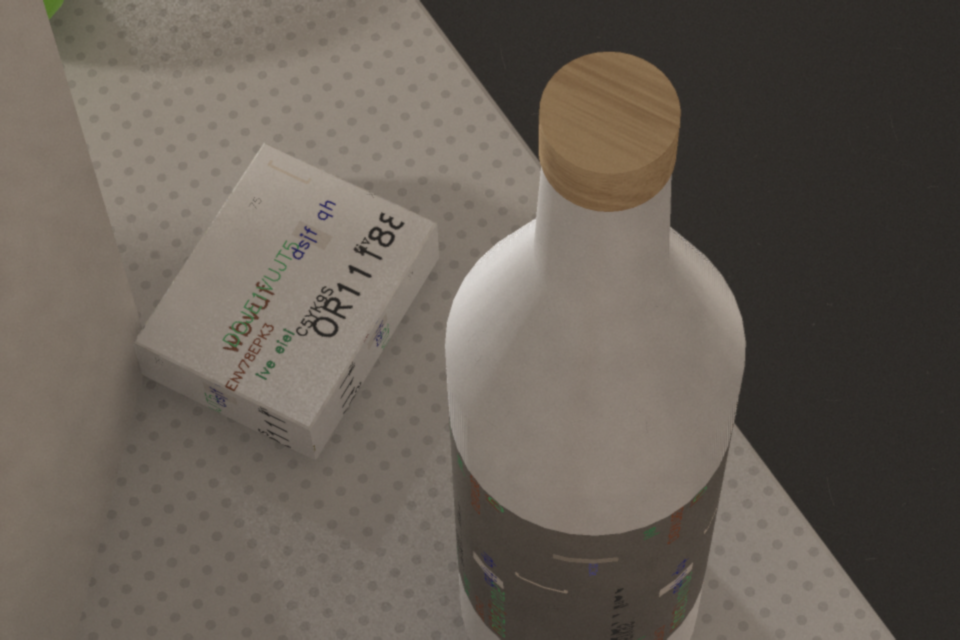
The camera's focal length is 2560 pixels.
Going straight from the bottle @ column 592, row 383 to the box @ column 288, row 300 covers 24.1 centimeters.
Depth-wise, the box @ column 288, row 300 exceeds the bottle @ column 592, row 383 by 22.3 centimeters.
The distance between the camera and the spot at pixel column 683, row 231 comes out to 171.4 centimeters.
